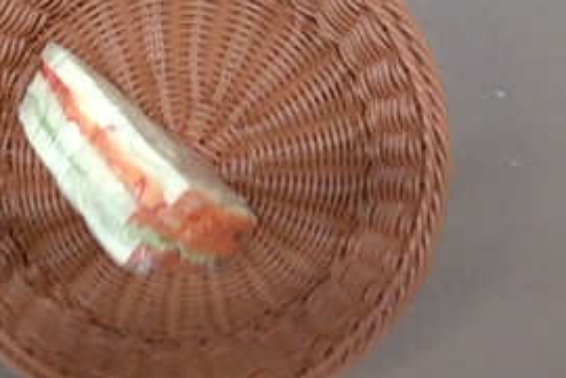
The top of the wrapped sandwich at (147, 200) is 13.0 centimetres above the table.
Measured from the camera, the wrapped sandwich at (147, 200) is 37.7 centimetres away.
